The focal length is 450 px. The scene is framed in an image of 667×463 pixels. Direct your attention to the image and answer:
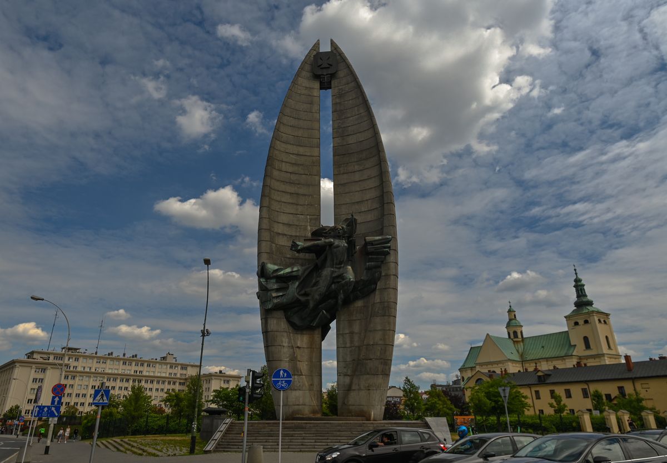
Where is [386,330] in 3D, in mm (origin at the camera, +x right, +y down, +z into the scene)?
(3012, 5673, 25594)

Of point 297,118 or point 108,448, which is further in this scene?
point 297,118

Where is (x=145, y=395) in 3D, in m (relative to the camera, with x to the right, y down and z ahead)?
(-22.02, 19.19, 52.25)

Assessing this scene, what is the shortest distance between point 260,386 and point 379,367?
12.4 m

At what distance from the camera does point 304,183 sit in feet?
98.7

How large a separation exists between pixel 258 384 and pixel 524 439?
7647mm

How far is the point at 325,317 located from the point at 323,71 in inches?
718

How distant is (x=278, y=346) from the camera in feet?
83.9

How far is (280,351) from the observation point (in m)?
25.5

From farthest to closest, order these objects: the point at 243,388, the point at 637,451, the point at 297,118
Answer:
the point at 297,118
the point at 243,388
the point at 637,451

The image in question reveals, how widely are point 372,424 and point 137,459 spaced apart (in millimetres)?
10483

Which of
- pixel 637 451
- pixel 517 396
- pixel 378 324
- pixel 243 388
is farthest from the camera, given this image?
pixel 517 396

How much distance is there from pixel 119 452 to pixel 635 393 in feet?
198

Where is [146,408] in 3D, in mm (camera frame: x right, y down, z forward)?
(-21620, 20495, 51594)

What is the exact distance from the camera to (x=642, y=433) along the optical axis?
38.1 ft

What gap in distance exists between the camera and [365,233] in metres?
28.3

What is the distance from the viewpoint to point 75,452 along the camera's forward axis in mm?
24922

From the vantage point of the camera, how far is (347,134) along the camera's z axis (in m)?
31.0

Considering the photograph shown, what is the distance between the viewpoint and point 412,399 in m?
46.7

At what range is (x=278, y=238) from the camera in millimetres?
28078

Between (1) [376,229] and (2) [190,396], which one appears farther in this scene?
(2) [190,396]

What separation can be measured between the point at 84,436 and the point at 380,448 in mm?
42754

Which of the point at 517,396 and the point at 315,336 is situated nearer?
the point at 315,336
